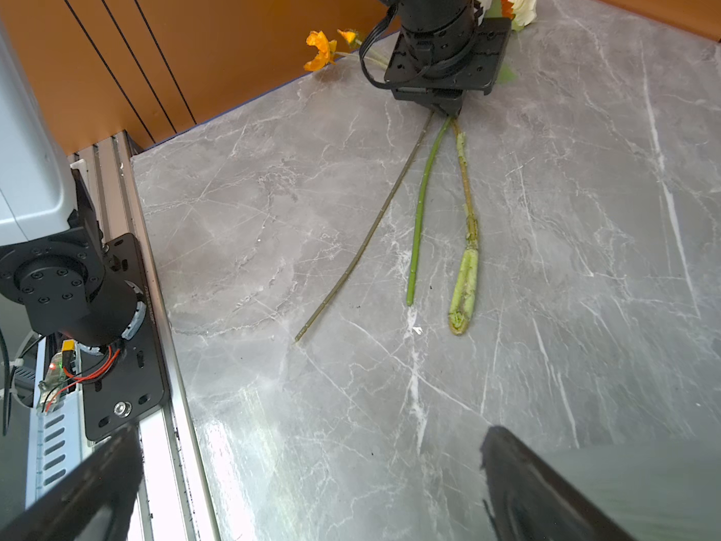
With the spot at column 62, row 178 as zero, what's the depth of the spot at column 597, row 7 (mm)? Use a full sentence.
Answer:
Taking the spot at column 62, row 178 as the reference, the spot at column 597, row 7 is farther away by 344 mm.
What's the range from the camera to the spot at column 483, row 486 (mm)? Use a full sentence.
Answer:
From where the picture was taken, the spot at column 483, row 486 is about 252 mm away.
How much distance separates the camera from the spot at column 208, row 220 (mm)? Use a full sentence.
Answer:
The z-distance from the camera to the spot at column 208, row 220 is 376 mm.
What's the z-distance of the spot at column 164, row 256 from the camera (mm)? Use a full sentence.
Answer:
From where the picture was taken, the spot at column 164, row 256 is about 355 mm away.
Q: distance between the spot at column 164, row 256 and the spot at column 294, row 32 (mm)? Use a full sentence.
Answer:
The spot at column 164, row 256 and the spot at column 294, row 32 sit about 387 mm from each other.
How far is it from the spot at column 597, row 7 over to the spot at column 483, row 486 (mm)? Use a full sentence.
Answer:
A straight line from the spot at column 597, row 7 to the spot at column 483, row 486 would be 623 mm long.
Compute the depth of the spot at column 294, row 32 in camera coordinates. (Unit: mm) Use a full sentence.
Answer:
From where the picture was taken, the spot at column 294, row 32 is about 510 mm away.
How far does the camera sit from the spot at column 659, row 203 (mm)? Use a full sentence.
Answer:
The camera is separated from the spot at column 659, row 203 by 357 mm.
